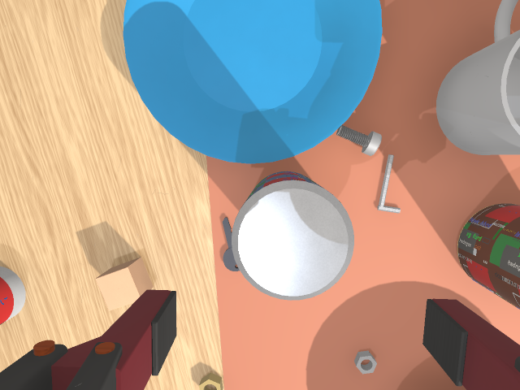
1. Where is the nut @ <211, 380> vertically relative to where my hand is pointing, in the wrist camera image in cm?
Down: 14.6 centimetres.
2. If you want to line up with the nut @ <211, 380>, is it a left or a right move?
Left.
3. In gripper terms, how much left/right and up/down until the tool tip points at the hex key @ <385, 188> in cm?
Right: 8.9 centimetres; up: 2.8 centimetres.
